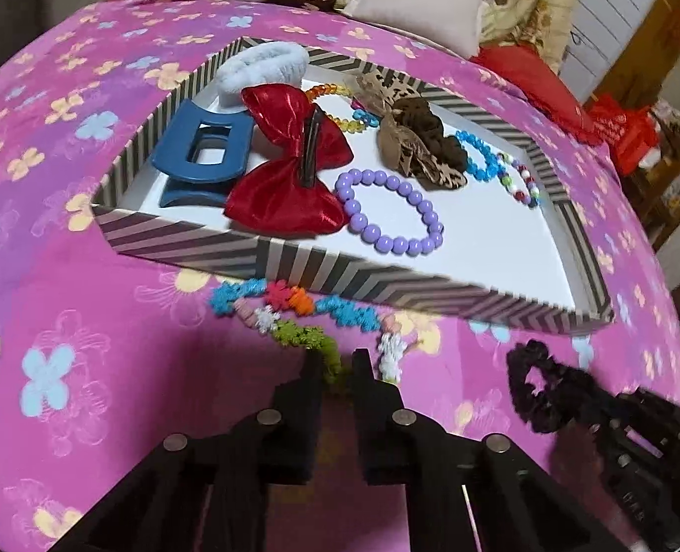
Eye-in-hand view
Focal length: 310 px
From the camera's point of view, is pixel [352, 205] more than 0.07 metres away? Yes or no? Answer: yes
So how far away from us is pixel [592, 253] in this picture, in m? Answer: 0.192 metres
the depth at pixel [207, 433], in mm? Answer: 102 millimetres
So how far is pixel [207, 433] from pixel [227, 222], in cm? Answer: 10.2 centimetres
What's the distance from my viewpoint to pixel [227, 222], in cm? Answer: 14.9 centimetres
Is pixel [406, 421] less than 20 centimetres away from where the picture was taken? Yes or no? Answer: yes
